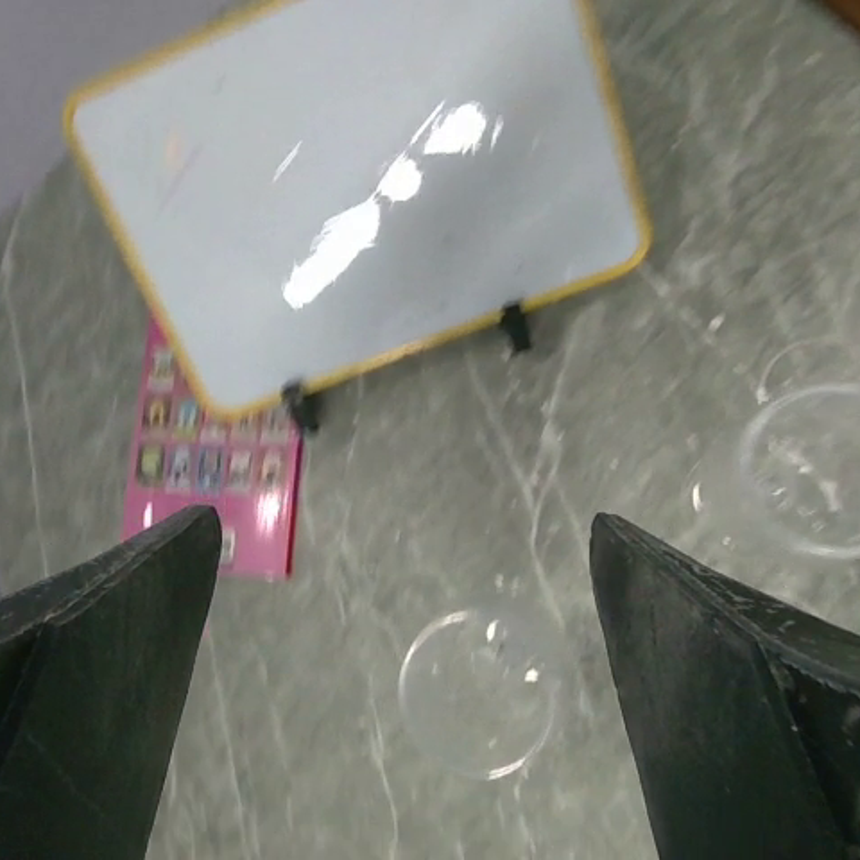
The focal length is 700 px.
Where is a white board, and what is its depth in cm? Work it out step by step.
Position in the image: (332, 180)
Edges: (128, 259), (605, 78)
Size in the image = √((605 - 128)² + (259 - 78)²) = 510 px
Real size ≈ 29.8 cm
Distance from the camera = focal length · real size / size in the image = 700 · 29.8 / 510 = 40.9 cm
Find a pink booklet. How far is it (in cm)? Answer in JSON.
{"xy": [237, 466], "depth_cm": 48.8}
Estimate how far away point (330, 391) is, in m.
0.484
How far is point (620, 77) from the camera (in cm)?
46.3
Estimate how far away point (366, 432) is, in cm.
47.3
